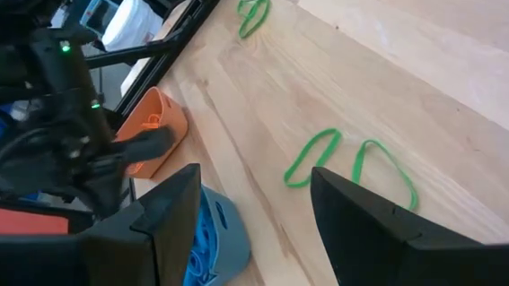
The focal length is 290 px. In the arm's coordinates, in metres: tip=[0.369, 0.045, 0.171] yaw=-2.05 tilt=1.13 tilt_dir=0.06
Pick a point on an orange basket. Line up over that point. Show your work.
Orange basket: pixel (149, 117)
Going straight down, the gripper lands at: (421, 233)
Offset right in the picture ≈ -0.355 m
Offset up in the picture ≈ 0.241 m
Picture right, in the arm's axes = (cos(yaw), sin(yaw)) = (cos(-2.05), sin(-2.05)) = (-0.461, -0.887)
Picture up, in the arm's axes = (-sin(yaw), cos(yaw)) = (0.887, -0.461)
Move = offset right × picture right + offset up × picture up = -0.355 × (-0.461, -0.887) + 0.241 × (0.887, -0.461) = (0.377, 0.204) m
Target = tip + move = (0.369, 0.045) + (0.377, 0.204) = (0.746, 0.249) m
Length of the move = √(0.377² + 0.204²) = 0.429 m
Already lined up (within 0.02 m)? 0.429 ≥ 0.02, so no
